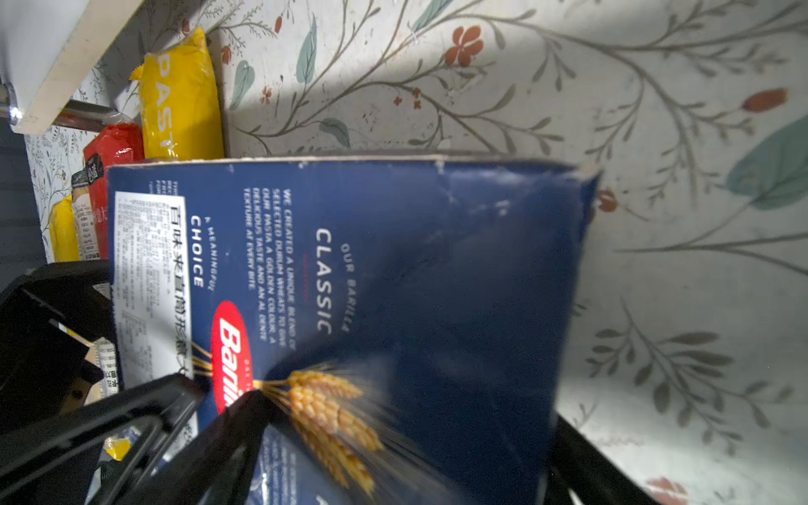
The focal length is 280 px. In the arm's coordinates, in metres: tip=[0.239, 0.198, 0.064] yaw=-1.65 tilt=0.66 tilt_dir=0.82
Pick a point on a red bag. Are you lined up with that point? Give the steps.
Red bag: at (116, 148)
Spot straight below the gripper: (386, 407)
Offset right in the picture ≈ -0.277 m
Offset up in the picture ≈ 0.117 m
Picture right, in the arm's axes = (cos(yaw), sin(yaw)) = (cos(-1.65), sin(-1.65)) = (-0.079, -0.997)
Picture up, in the arm's axes = (-sin(yaw), cos(yaw)) = (0.997, -0.079)
Move = offset right × picture right + offset up × picture up = -0.277 × (-0.079, -0.997) + 0.117 × (0.997, -0.079) = (0.139, 0.267) m
Goal = tip + move = (0.239, 0.198) + (0.139, 0.267) = (0.378, 0.465) m
Distance to move = √(0.139² + 0.267²) = 0.301 m
Lined up (within 0.02 m)? 0.301 ≥ 0.02, so no
